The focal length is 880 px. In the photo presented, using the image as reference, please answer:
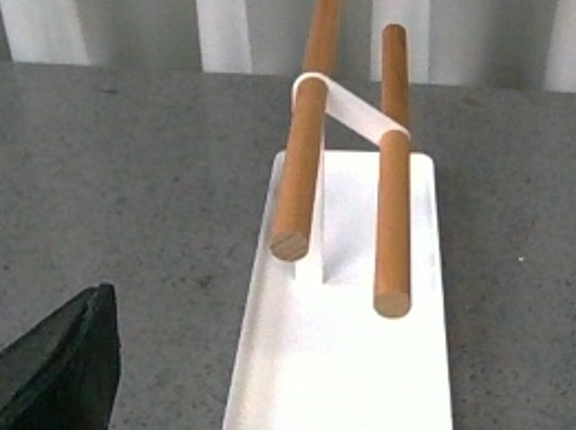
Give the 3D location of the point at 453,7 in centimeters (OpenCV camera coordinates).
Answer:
(12.5, -15.6, 64.7)

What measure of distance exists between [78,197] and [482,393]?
29.0cm

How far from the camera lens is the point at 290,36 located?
696 millimetres

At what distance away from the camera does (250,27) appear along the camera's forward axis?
0.672m

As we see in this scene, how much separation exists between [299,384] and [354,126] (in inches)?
5.16

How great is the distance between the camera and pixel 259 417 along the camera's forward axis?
17.01 inches

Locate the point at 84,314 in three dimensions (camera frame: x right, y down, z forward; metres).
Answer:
(-0.021, 0.010, 0.095)

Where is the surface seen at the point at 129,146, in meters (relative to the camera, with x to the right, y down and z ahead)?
(-0.111, -0.049, 0.637)

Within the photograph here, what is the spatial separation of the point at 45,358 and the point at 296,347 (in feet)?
1.265

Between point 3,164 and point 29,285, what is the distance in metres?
0.135

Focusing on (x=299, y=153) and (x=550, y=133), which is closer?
(x=299, y=153)

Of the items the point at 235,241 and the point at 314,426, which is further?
the point at 235,241

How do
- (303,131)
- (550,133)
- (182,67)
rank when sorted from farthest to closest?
(182,67) > (550,133) > (303,131)

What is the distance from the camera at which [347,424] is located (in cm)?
42.6

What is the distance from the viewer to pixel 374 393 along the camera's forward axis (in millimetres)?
441

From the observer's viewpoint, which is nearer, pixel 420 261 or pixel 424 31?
pixel 420 261

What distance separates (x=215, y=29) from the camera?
2.278ft

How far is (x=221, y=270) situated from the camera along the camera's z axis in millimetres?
522

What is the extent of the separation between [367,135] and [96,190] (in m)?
0.224

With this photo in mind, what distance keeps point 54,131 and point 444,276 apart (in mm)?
312

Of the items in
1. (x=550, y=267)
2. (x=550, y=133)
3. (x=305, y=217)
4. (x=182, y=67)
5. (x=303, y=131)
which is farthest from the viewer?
(x=182, y=67)

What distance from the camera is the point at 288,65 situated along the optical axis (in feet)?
2.338

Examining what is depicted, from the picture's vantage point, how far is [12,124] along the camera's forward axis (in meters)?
0.666
